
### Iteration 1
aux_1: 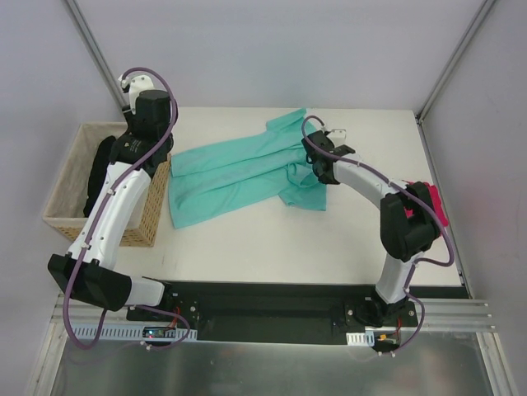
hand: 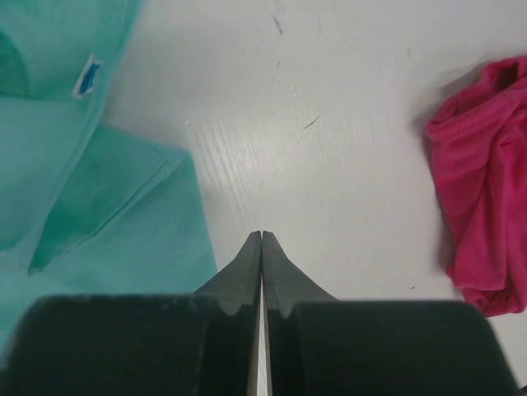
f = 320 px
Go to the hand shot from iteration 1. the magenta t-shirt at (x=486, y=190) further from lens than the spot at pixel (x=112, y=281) Yep.
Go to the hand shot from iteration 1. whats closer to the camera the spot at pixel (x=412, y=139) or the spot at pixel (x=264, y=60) spot at pixel (x=264, y=60)

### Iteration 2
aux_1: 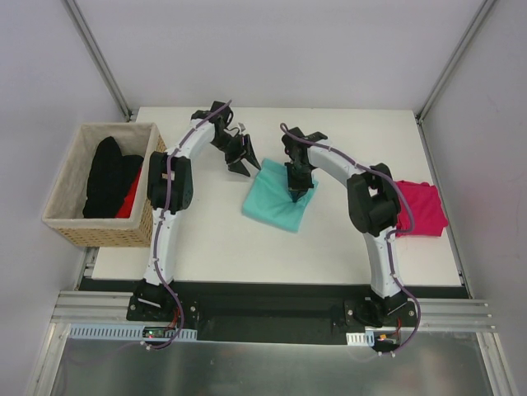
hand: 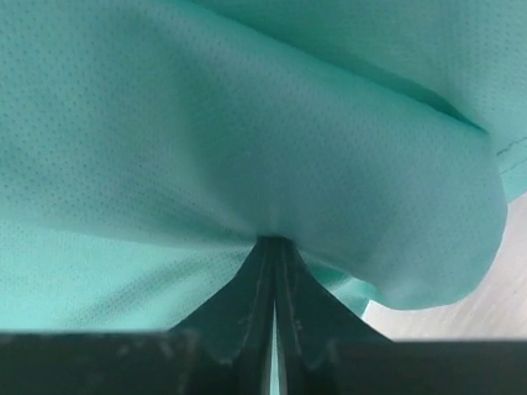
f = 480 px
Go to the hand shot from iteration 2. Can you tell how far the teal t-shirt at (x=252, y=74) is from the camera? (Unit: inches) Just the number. 4.1
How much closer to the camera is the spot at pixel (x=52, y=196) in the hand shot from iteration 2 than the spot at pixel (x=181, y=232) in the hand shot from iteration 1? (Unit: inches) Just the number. 4.0
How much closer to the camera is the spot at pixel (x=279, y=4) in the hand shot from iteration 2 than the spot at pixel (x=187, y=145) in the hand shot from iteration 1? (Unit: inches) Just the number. 4.1
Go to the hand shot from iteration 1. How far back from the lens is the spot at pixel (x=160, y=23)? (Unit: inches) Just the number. 7.5
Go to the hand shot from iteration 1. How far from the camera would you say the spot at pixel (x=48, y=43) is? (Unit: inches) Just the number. 6.9
